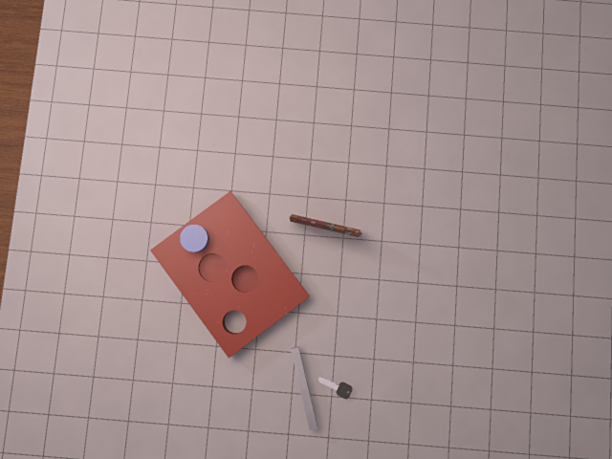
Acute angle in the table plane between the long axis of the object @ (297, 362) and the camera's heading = 16°
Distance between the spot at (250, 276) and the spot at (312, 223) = 11.8 cm
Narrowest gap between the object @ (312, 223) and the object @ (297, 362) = 16.8 cm
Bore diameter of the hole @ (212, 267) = 3.9 cm
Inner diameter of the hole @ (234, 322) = 3.2 cm
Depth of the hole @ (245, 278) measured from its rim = 1.4 cm
